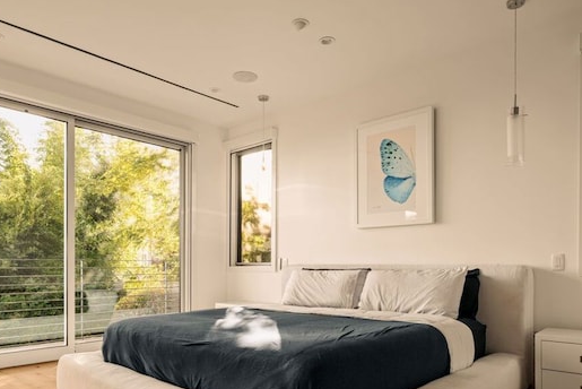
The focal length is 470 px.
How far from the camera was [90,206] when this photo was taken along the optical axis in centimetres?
454

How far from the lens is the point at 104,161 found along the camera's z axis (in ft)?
15.4

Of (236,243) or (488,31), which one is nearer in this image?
(488,31)

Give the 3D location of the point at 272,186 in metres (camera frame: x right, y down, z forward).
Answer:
(-0.20, -0.09, 5.16)

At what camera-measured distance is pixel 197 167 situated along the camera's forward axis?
17.7 ft

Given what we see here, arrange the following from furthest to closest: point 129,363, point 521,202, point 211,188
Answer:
1. point 211,188
2. point 521,202
3. point 129,363

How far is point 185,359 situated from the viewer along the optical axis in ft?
7.81

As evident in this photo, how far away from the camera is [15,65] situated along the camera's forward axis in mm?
3918

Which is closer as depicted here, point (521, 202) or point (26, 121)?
point (521, 202)

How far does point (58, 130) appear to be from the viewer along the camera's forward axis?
4.36 meters

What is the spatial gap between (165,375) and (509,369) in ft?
6.59

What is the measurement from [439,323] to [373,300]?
2.69 feet

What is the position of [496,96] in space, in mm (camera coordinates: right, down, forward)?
(1544, -733, 3568)

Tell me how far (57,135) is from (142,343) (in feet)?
8.28

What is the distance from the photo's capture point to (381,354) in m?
2.16

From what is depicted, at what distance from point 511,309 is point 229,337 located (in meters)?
1.99

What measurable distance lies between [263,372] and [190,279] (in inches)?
132

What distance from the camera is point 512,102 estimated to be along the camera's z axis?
137 inches

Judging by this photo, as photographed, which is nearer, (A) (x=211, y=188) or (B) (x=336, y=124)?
(B) (x=336, y=124)

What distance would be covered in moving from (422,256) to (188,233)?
2621 millimetres

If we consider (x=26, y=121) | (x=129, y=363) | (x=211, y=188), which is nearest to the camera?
(x=129, y=363)

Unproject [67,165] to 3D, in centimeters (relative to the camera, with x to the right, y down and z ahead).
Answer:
(-205, -26, 434)

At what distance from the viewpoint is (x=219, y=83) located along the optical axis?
4374 millimetres
